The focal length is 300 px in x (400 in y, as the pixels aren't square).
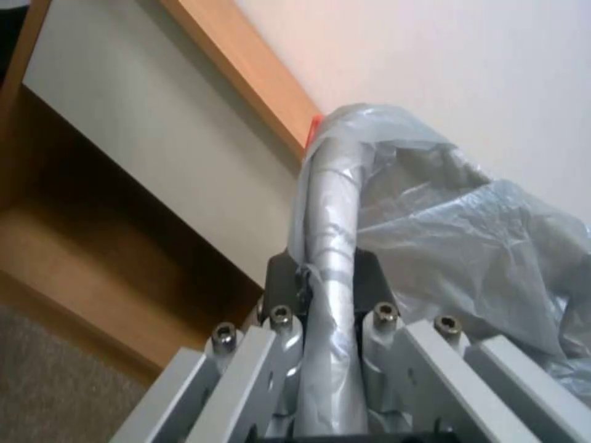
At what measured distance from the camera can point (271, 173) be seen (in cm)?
37.6

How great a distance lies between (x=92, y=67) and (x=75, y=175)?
343mm

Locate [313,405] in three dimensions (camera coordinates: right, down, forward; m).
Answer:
(0.006, 0.043, 0.096)

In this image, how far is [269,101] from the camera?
1.125ft

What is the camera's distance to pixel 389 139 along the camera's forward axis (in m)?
0.145

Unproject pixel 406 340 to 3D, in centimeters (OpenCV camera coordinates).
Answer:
(3.2, 2.5, 8.7)

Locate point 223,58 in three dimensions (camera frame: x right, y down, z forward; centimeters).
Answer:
(-7.3, -12.8, 30.8)

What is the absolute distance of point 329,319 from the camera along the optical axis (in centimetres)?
10.5

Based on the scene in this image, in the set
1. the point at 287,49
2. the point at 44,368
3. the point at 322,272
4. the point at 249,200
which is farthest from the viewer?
the point at 287,49

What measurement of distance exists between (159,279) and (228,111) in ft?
1.236

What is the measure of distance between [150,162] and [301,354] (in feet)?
1.056

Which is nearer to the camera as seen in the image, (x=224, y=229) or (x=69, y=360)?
(x=224, y=229)

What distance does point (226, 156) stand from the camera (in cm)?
36.3

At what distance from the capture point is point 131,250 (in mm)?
590

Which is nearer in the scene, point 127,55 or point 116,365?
point 127,55

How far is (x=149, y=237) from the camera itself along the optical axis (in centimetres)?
64.4

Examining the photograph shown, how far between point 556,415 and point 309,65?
0.610m

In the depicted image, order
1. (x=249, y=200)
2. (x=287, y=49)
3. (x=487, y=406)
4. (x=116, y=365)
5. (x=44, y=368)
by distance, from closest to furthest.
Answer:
(x=487, y=406)
(x=249, y=200)
(x=44, y=368)
(x=116, y=365)
(x=287, y=49)

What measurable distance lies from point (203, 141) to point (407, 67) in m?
0.455

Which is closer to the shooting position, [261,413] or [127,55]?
[261,413]

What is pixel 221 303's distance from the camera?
0.705 m

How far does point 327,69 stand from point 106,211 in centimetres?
49.1

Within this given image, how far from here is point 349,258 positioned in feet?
0.382
